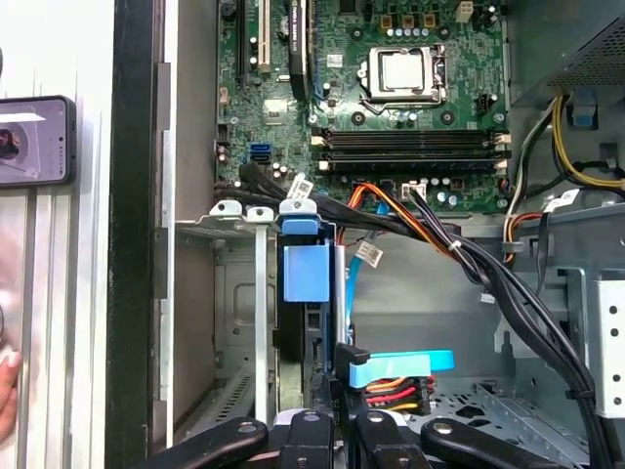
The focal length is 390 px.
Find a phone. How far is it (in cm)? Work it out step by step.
Position in the image: (37, 126)
Opposite edges: (38, 98), (38, 186)
Size in the image = 186 - 98 = 88 px
True size ~ 7.8 cm
Distance = focal length * true size / size in the image = 390 * 7.8 / 88 = 34.6 cm
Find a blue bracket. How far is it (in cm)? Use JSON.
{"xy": [394, 363], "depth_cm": 14.5}
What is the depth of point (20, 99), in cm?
33.7
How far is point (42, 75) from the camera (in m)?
0.352
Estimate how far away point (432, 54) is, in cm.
32.7
